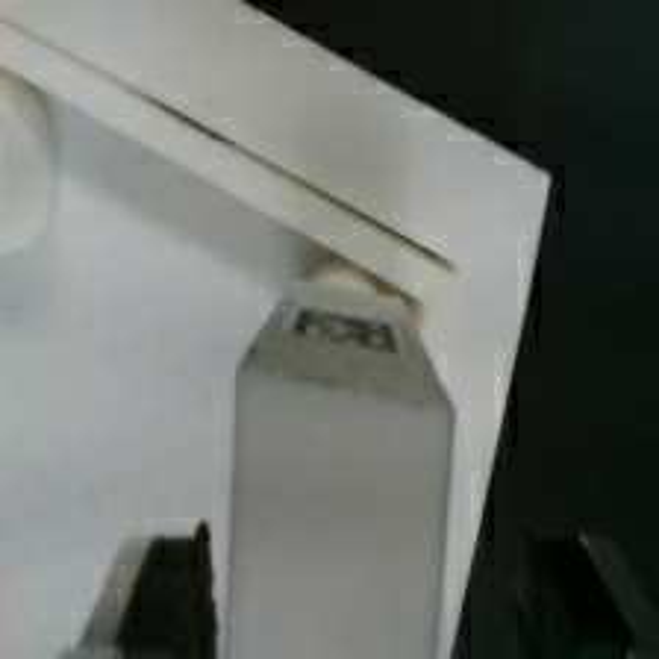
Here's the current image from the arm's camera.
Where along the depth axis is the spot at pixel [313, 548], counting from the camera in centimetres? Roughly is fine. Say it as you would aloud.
Six centimetres

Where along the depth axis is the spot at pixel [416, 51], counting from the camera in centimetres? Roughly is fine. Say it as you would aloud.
Fifteen centimetres

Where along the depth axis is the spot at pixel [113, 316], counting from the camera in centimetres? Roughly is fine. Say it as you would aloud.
Sixteen centimetres

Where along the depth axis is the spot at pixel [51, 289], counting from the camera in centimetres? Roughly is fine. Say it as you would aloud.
Fifteen centimetres

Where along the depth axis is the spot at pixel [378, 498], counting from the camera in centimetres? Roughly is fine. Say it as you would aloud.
Six centimetres

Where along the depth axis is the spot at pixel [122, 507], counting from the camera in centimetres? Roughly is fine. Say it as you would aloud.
Sixteen centimetres

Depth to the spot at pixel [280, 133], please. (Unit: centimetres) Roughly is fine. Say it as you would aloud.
Twelve centimetres

